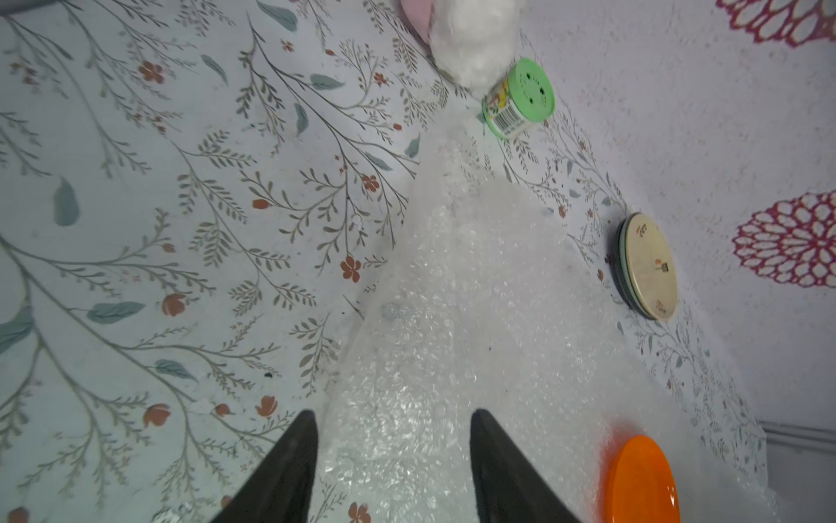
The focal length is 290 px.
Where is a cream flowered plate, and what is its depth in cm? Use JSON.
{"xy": [651, 267], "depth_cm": 44.2}
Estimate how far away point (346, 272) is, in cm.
22.6
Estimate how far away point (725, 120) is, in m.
0.40
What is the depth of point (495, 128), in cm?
34.4
